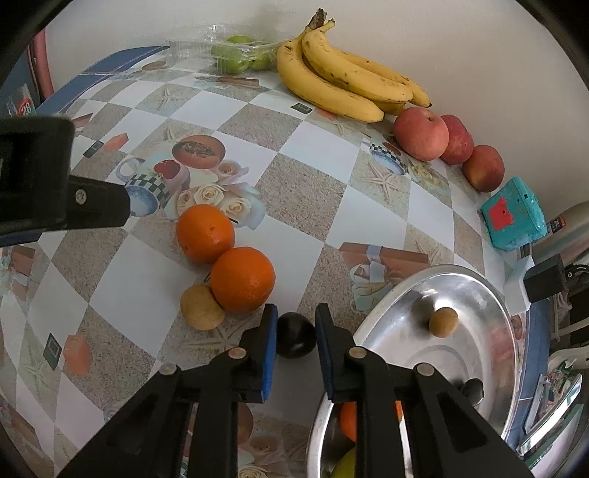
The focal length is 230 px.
camera-nearest of the spot at (469, 345) and the spot at (408, 292)	The spot at (408, 292).
more remote of the spot at (319, 277) and the spot at (229, 243)	The spot at (319, 277).
Euclidean the spot at (129, 360)–the spot at (408, 292)	0.180 meters.
sensor-to-spot at (408, 391) distance	0.062 meters.
depth order the spot at (427, 305) vs the spot at (129, 360) - farther	The spot at (427, 305).
distance from the spot at (427, 305) to the spot at (319, 277)	0.091 meters.
